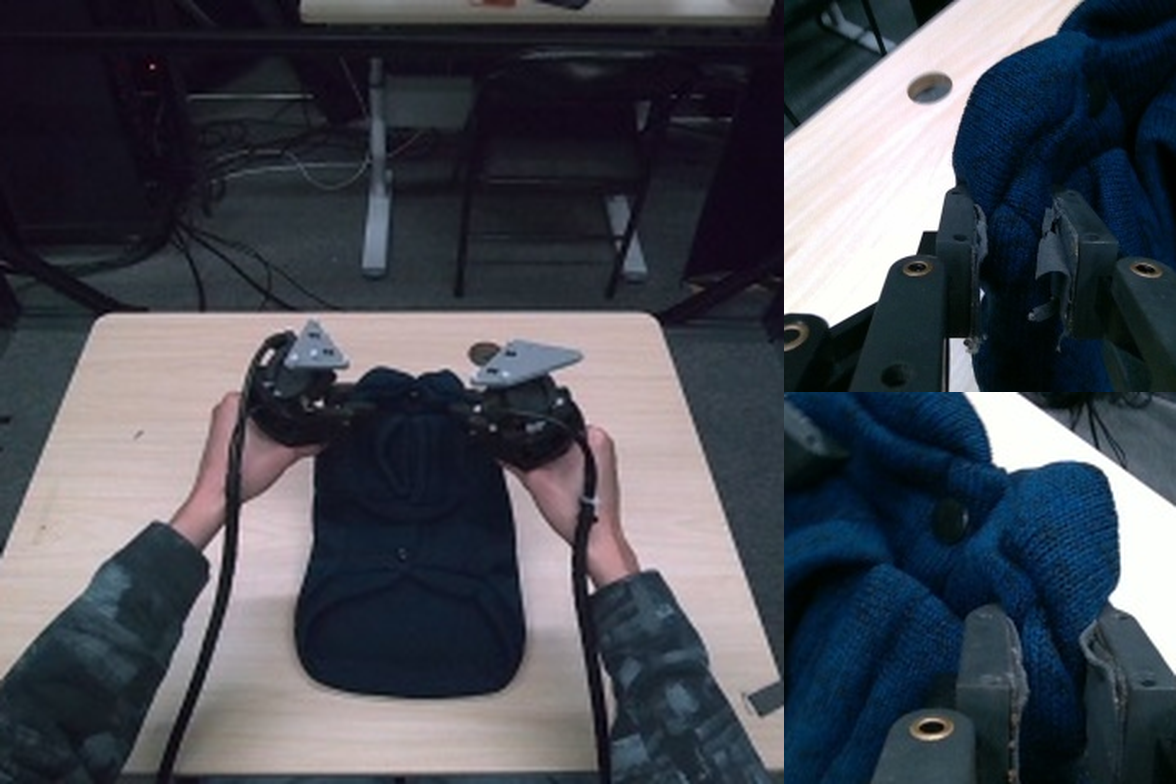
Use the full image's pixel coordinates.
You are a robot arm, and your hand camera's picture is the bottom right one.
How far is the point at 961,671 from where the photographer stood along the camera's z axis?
0.078m

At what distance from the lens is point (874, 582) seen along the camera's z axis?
10.9cm

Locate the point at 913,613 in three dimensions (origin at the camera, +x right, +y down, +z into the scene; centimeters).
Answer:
(-1.3, 0.5, 10.7)

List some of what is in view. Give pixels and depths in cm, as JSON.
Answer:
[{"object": "small dark button", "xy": [949, 516], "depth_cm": 11.8}, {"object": "fabric", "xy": [853, 603], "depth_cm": 11.0}]

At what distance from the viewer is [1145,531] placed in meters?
0.415

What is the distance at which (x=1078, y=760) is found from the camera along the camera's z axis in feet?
0.309

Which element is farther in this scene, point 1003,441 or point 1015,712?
point 1003,441

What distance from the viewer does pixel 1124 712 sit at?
0.075m

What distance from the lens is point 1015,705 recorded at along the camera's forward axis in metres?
0.076

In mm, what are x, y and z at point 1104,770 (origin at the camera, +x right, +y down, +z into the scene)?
(20, 29, 81)

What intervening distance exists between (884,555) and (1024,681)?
0.050m

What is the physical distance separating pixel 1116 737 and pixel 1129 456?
1755mm

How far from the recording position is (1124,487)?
444 mm

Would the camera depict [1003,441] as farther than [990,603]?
Yes

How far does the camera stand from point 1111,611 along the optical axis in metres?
0.097

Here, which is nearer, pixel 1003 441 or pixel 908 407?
pixel 908 407

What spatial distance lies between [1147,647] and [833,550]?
0.228ft

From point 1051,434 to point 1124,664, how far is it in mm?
421
